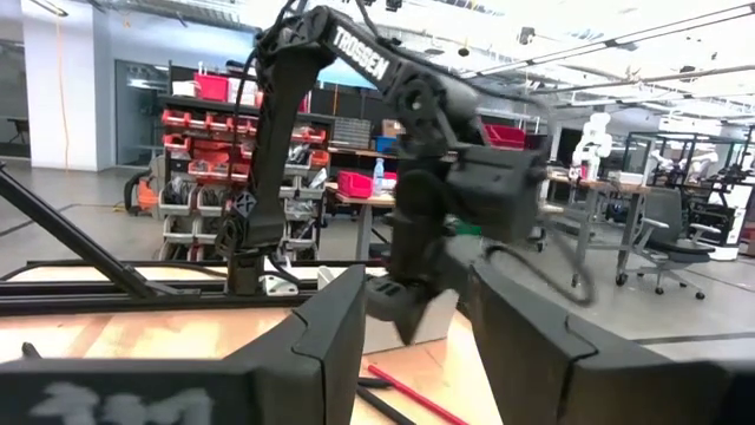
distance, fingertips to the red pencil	375 mm
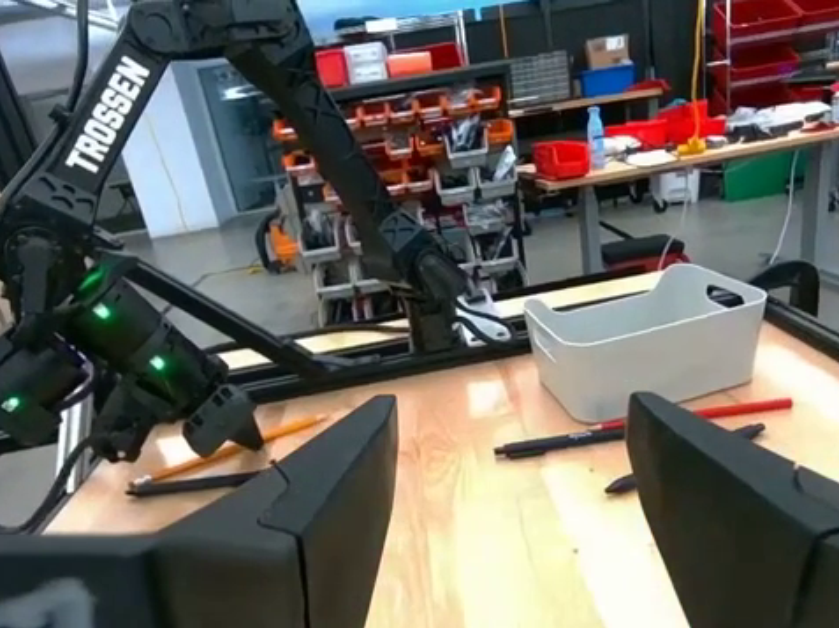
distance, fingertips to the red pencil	443 mm
